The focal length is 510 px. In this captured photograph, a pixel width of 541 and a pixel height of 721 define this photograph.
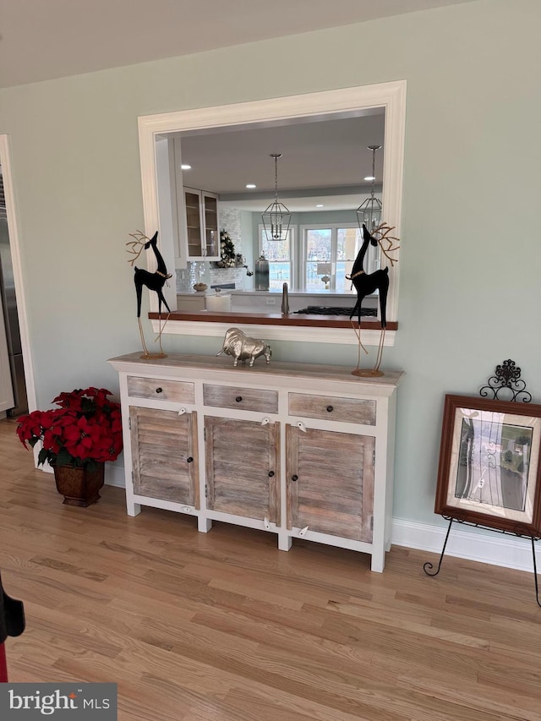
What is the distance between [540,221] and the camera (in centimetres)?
225

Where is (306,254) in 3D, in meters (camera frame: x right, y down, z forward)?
(0.78, -2.30, 11.12)

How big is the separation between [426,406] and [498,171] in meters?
1.15

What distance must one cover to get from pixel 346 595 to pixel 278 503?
1.78ft

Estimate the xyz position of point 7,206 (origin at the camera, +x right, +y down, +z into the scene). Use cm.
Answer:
(-181, -106, 351)

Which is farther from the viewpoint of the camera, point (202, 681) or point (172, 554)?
point (172, 554)

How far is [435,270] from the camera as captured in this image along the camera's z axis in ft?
8.13

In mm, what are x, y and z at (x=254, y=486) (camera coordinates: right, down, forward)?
(-86, 658, 2668)

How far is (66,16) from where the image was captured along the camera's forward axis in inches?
90.4

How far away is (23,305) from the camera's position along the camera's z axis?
360 centimetres

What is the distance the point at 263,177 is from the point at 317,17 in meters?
4.35

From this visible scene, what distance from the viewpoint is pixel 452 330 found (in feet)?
8.18

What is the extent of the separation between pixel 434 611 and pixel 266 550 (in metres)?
0.87

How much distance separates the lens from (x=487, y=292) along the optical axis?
2.40 metres

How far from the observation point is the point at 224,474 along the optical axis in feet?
8.97

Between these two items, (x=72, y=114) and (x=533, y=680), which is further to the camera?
(x=72, y=114)

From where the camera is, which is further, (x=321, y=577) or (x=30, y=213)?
(x=30, y=213)

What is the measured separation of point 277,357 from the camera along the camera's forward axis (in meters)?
2.91

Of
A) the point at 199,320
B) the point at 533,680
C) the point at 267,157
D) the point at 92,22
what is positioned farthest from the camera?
the point at 267,157

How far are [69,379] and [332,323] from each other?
1968 mm

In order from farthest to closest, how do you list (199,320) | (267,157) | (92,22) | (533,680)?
(267,157) → (199,320) → (92,22) → (533,680)

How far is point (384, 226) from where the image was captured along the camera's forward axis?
8.01 feet

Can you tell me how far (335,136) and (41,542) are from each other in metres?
3.76
